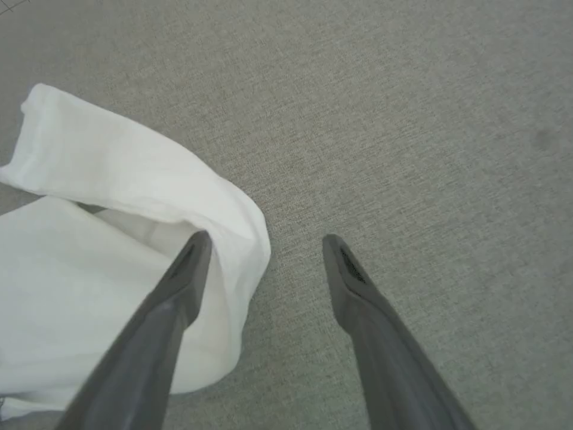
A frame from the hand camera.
[INFO] the bare grey padded table @ (441, 149)–the sleeve @ (142, 173) distance: 0.15 metres
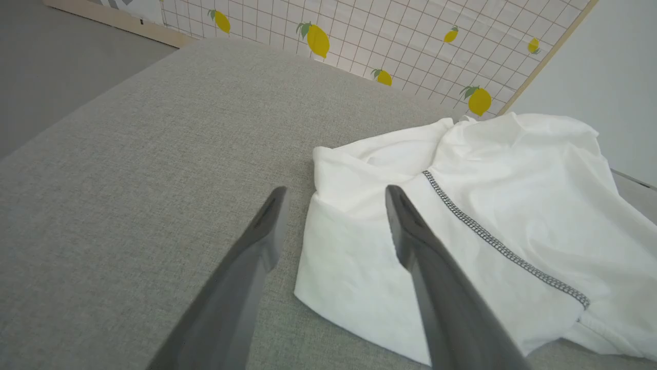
[INFO] the surface at (400, 48)–the garment @ (513, 180) distance: 0.69 metres
